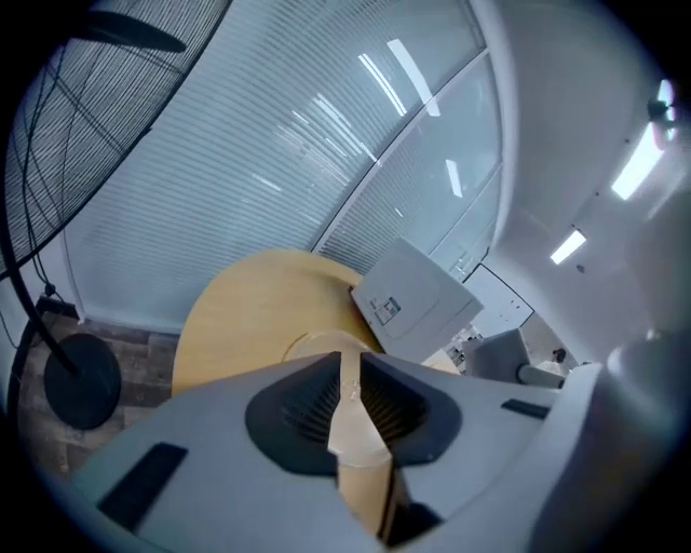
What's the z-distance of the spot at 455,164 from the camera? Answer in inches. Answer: 32.1 inches, roughly.
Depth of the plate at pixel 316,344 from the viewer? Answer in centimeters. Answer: Approximately 28.9 centimeters.
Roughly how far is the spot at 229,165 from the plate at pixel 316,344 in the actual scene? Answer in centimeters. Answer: approx 57.1 centimeters
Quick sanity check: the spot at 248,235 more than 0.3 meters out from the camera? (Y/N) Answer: Y.
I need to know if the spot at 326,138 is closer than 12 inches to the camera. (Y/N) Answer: N.
